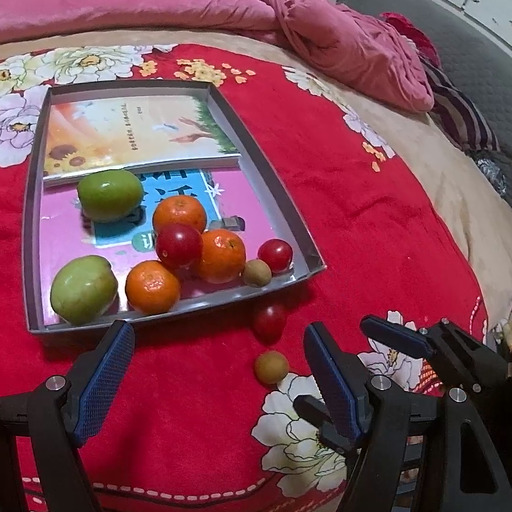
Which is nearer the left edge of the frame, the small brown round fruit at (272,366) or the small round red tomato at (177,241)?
The small round red tomato
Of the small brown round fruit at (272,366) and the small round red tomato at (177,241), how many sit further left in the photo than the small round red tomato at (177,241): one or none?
None
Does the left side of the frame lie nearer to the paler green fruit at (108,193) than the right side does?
Yes
